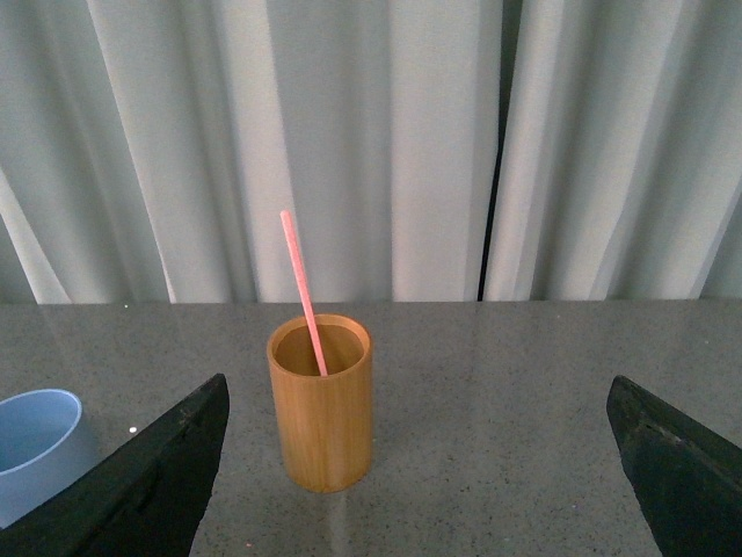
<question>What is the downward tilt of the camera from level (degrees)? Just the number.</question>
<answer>29</answer>
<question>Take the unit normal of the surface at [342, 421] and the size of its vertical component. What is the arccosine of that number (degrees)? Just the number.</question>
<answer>90</answer>
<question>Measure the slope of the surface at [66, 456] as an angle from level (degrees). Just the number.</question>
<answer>84</answer>
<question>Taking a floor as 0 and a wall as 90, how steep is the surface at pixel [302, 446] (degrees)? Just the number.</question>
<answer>89</answer>
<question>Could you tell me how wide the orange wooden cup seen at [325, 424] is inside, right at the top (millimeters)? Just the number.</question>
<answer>75</answer>
